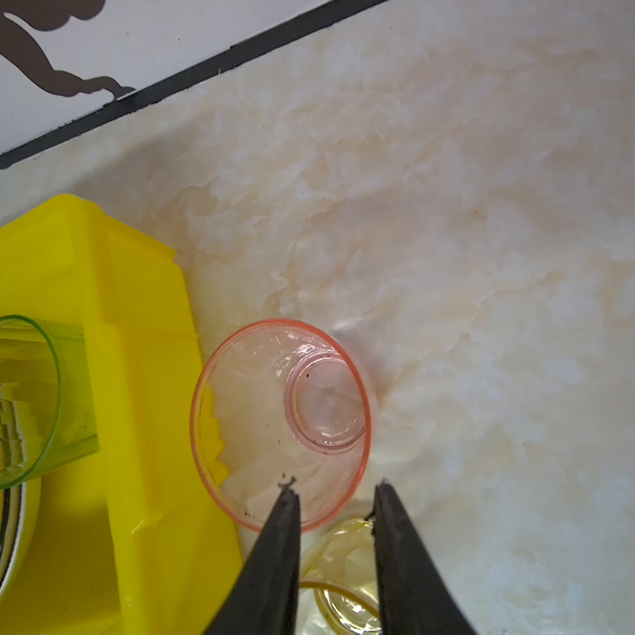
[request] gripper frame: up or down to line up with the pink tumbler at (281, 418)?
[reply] Down.
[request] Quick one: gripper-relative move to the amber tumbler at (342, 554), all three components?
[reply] Right by 0.3 in / down by 5.6 in / forward by 2.7 in.
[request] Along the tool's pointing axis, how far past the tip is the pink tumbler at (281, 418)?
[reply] Around 4.9 in.
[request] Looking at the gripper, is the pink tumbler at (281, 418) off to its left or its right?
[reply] Left.
